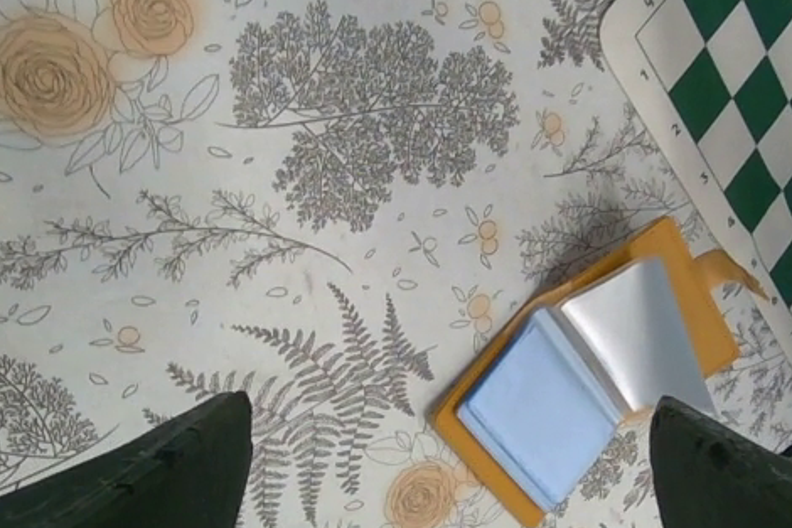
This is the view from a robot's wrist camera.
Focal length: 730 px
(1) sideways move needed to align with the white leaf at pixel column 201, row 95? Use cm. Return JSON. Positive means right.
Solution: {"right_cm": -9.1}
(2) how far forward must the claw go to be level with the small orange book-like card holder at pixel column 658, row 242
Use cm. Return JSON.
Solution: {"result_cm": 17.7}
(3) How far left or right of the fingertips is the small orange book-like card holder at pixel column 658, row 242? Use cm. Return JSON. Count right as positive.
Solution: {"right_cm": 10.2}
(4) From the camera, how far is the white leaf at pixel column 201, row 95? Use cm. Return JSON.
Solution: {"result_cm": 26.5}
